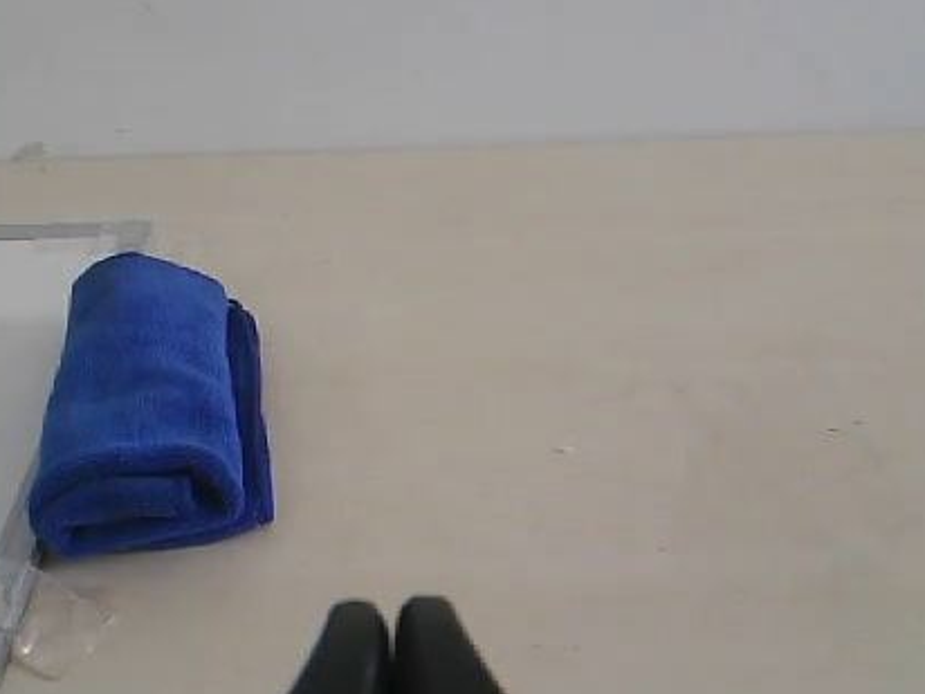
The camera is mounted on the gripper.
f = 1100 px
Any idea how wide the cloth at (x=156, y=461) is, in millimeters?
about 82 mm
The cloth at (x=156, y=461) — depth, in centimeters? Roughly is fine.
about 37 cm
